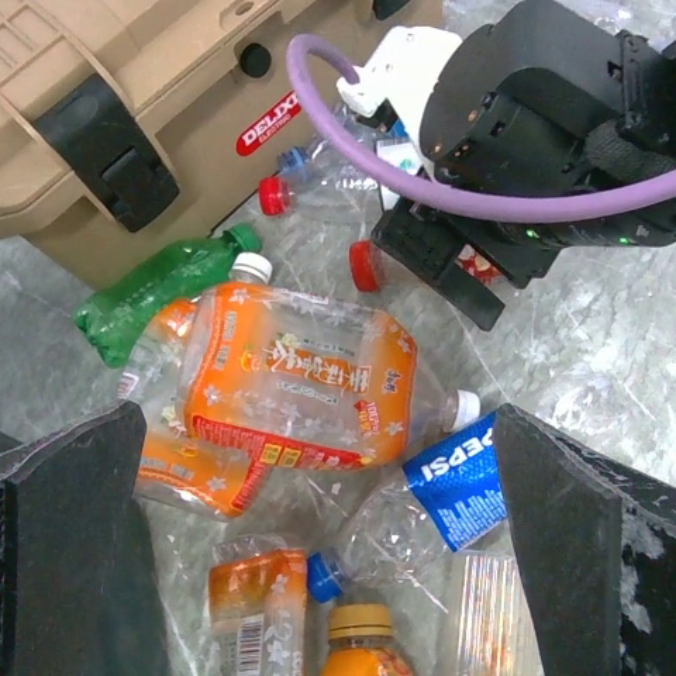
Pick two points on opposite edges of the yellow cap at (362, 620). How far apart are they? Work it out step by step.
True size ~ 3.7 cm
Opposite edges: (330, 622), (391, 619)
Apparent size = sqrt((391 - 330)**2 + (622 - 619)**2) = 61 px
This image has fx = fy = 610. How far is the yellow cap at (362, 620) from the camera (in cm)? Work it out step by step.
Distance from the camera = focal length * true size / apparent size = 610 * 3.7 / 61 = 37.0 cm
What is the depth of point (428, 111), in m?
0.26
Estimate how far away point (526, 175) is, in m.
0.24
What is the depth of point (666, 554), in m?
0.07
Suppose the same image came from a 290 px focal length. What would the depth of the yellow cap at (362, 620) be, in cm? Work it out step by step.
Distance from the camera = focal length * true size / apparent size = 290 * 3.7 / 61 = 17.6 cm
